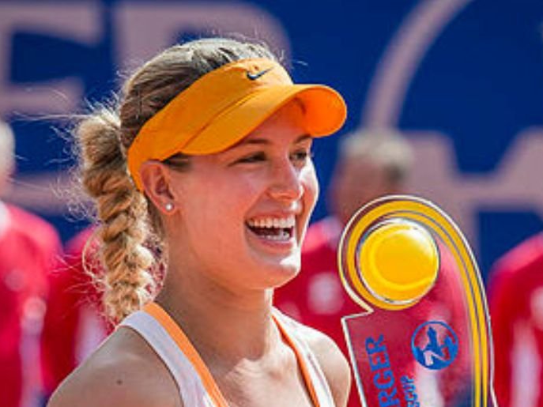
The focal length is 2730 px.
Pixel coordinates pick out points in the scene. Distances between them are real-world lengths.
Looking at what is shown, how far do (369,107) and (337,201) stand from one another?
63.1 inches

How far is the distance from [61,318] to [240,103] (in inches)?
247

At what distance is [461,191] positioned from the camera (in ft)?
42.6

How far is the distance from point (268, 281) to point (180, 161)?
25 cm

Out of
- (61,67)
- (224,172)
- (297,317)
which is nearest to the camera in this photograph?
(224,172)

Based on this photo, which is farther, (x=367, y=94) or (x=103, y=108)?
(x=367, y=94)

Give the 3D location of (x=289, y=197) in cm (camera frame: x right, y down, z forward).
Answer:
(3, -1, 455)

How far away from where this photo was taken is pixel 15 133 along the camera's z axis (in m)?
12.6

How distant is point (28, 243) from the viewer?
35.6ft

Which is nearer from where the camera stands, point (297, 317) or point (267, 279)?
point (267, 279)

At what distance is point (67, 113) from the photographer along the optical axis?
12.0m

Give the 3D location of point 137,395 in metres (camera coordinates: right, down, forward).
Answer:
(-0.21, 0.30, 4.24)

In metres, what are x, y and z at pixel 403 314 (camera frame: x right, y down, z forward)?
(0.23, 0.19, 4.68)

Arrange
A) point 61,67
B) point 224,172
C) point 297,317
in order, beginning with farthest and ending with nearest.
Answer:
1. point 61,67
2. point 297,317
3. point 224,172

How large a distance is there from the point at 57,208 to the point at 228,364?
7902 mm

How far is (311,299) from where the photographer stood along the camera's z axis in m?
10.8

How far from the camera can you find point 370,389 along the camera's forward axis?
182 inches

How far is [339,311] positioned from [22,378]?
126cm

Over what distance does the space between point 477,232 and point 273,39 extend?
4.48 ft

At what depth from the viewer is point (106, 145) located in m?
5.03

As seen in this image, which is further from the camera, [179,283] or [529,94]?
[529,94]

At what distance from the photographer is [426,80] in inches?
509

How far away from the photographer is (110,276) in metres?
5.06
